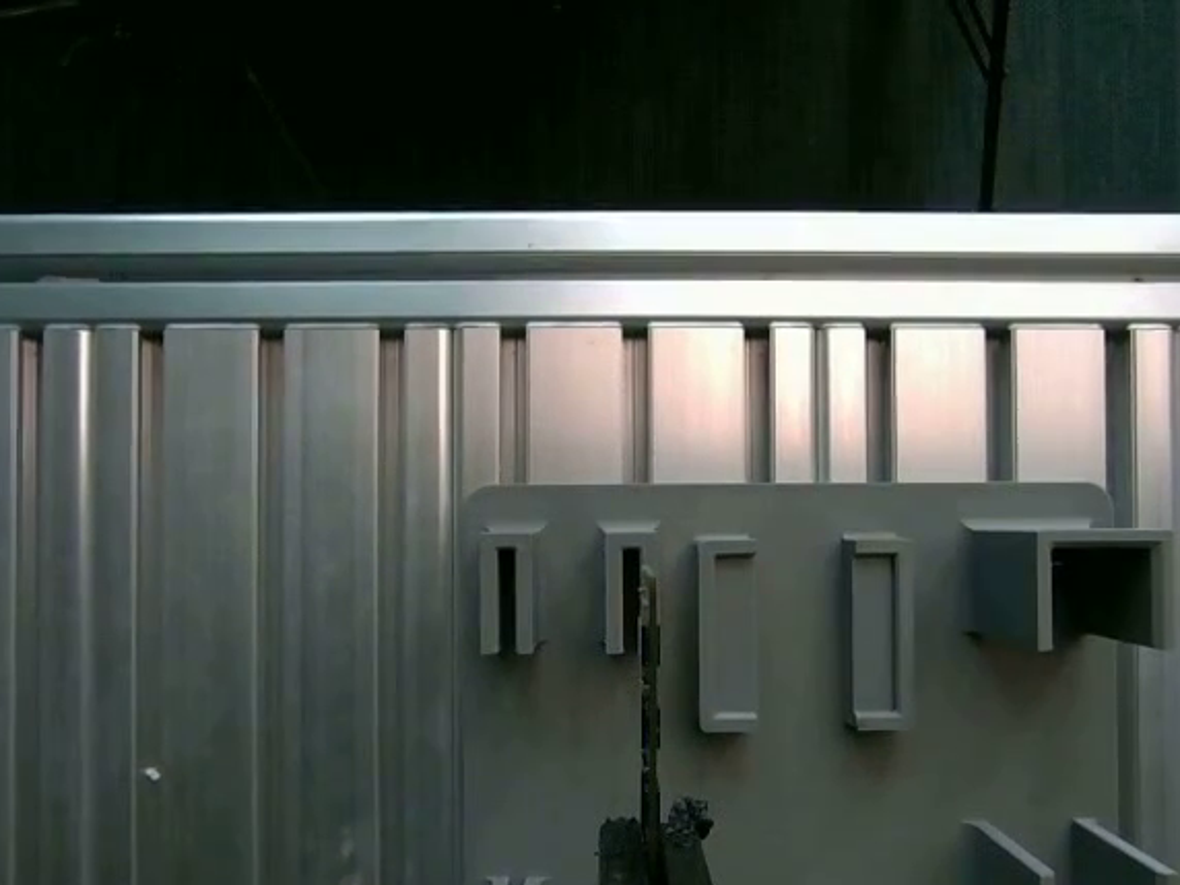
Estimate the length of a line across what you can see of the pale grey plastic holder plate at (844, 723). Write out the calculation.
True size ≈ 20.8 cm
Edges: (461, 709), (1117, 709)
Size in pixels = 1117 − 461 = 656 px
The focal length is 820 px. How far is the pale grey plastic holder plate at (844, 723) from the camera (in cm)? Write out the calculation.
Distance = focal length × true size ÷ size in pixels = 820 × 20.8 ÷ 656 = 26.0 cm
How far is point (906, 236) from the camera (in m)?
0.262
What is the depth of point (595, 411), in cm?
26.1
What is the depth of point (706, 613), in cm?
24.6
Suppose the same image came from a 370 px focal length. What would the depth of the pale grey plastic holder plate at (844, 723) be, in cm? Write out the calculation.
Distance = focal length × true size ÷ size in pixels = 370 × 20.8 ÷ 656 = 11.7 cm
